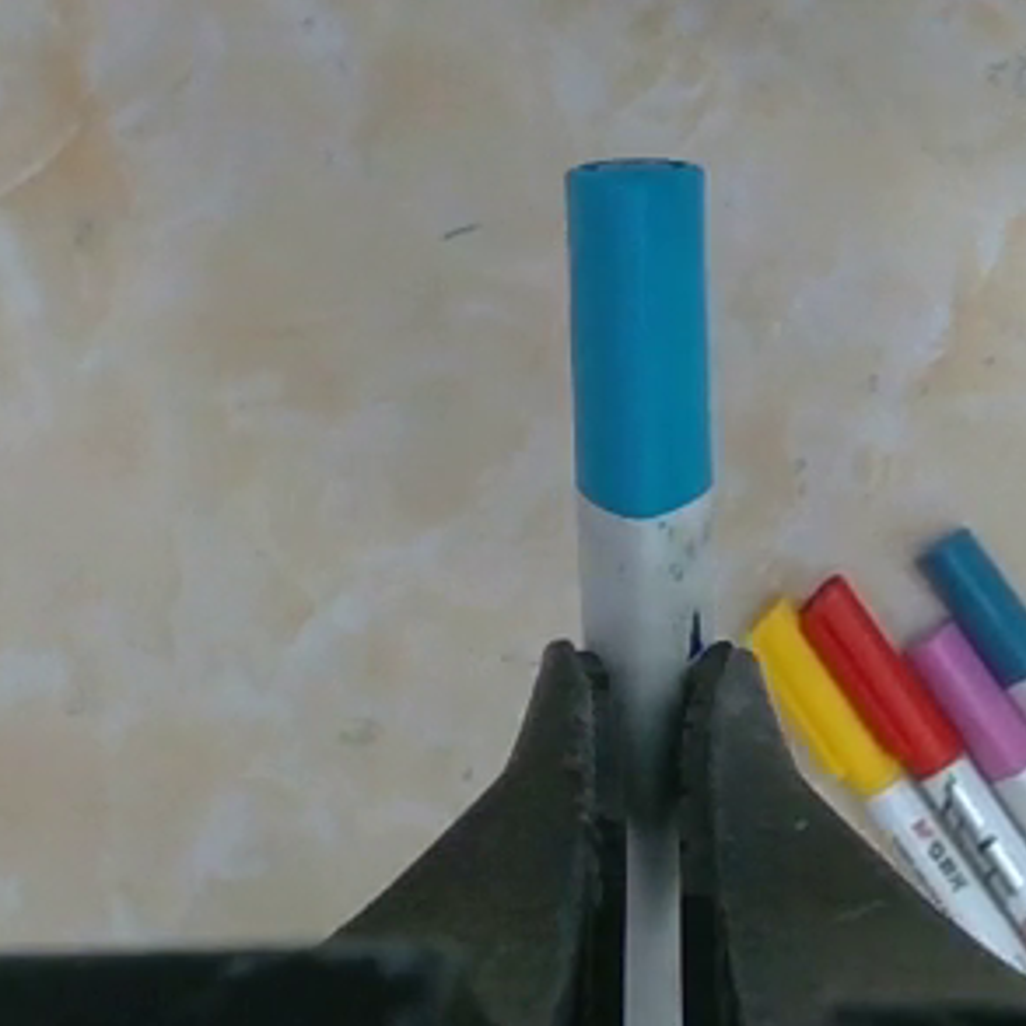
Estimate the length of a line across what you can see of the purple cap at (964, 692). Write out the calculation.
True size ~ 3.0 cm
Opposite edges: (925, 639), (1021, 769)
Apparent size = sqrt((1021 - 925)**2 + (769 - 639)**2) = 162 px
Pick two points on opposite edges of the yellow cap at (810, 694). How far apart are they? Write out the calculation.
True size ~ 3.9 cm
Opposite edges: (761, 620), (875, 792)
Apparent size = sqrt((875 - 761)**2 + (792 - 620)**2) = 206 px
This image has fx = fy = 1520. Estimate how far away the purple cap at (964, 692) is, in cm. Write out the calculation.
Distance = focal length * true size / apparent size = 1520 * 3.0 / 162 = 28.1 cm
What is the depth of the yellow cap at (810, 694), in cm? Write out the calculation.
Distance = focal length * true size / apparent size = 1520 * 3.9 / 206 = 28.8 cm
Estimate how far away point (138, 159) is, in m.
0.32
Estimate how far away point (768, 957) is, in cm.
7.6
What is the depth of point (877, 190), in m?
0.30
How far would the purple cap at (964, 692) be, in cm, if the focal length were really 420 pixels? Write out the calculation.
Distance = focal length * true size / apparent size = 420 * 3.0 / 162 = 7.8 cm
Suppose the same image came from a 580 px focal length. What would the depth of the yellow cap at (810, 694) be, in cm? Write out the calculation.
Distance = focal length * true size / apparent size = 580 * 3.9 / 206 = 11.0 cm
